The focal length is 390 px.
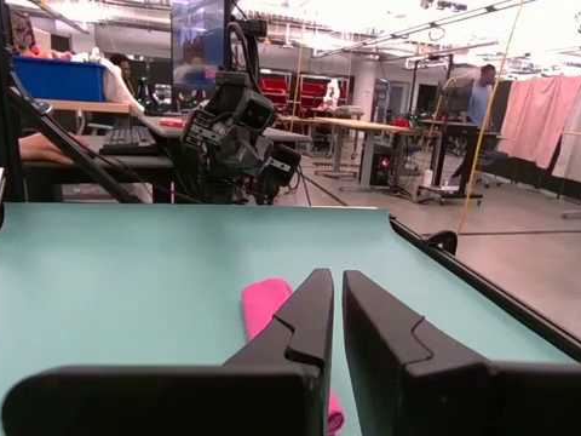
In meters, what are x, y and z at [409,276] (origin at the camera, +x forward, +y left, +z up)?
(0.587, -0.180, -0.088)

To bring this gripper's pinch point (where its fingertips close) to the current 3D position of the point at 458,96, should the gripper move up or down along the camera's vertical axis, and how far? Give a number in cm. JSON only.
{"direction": "up", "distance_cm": 141.0}

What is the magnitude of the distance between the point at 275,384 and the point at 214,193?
783 millimetres

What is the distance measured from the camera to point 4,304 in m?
0.424

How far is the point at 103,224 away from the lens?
26.56 inches

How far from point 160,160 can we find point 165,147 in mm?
66

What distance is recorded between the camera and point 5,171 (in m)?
0.703

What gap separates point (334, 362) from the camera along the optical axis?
381 mm

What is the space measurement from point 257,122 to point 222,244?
0.204 meters

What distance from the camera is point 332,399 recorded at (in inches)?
12.65

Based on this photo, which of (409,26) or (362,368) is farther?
(409,26)

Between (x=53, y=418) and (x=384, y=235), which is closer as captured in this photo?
(x=53, y=418)

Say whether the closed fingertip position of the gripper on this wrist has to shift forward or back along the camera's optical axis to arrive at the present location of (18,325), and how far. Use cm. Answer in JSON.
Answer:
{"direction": "forward", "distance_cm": 28.5}

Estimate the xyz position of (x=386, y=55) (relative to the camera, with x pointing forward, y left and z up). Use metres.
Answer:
(5.333, -1.318, 2.228)

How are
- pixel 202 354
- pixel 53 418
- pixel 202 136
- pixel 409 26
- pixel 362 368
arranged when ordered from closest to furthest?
pixel 53 418, pixel 362 368, pixel 202 354, pixel 202 136, pixel 409 26

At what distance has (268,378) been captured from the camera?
0.119ft

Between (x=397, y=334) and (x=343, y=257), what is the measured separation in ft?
1.885

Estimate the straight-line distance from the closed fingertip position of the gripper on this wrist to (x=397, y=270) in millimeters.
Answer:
521

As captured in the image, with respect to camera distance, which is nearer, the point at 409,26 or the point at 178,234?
the point at 178,234

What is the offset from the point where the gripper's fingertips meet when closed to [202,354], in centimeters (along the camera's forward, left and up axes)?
(26.8, 9.7, -11.2)

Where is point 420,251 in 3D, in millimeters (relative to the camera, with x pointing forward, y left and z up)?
(690, -230, -59)

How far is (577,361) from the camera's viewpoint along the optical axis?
412 millimetres

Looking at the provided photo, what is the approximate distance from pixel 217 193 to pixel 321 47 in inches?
194.77

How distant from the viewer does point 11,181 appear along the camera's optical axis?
2.332 feet

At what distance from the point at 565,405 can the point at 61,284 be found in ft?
1.765

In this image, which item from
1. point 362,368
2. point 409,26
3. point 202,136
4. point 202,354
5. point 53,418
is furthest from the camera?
point 409,26

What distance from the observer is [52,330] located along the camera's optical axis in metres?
0.391
